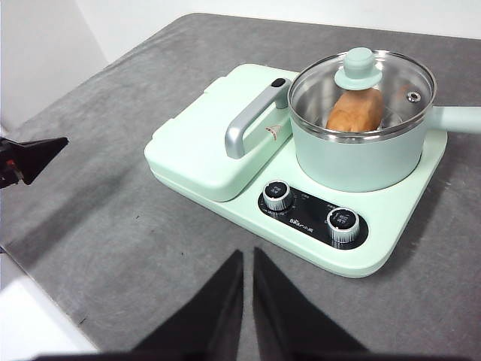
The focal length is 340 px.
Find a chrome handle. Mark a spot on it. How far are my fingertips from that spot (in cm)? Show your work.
Where the fingertips would meet: pixel (249, 260), depth ≈ 12.3 cm
Chrome handle: pixel (250, 121), depth ≈ 42.2 cm
Forward = object depth - fingertip depth = 42.2 - 12.3 = 29.9 cm
Right of the fingertips ≈ 0.4 cm
Down from the fingertips ≈ -10.2 cm
Straight-line distance = sqrt(forward^2 + right^2 + down^2) = sqrt(29.9^2 + 0.4^2 + (-10.2)^2) = 31.6 cm
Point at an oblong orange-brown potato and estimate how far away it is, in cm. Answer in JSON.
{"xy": [355, 110], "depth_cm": 37.1}
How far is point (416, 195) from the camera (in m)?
0.378
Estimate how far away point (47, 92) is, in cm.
138.3
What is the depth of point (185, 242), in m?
0.469
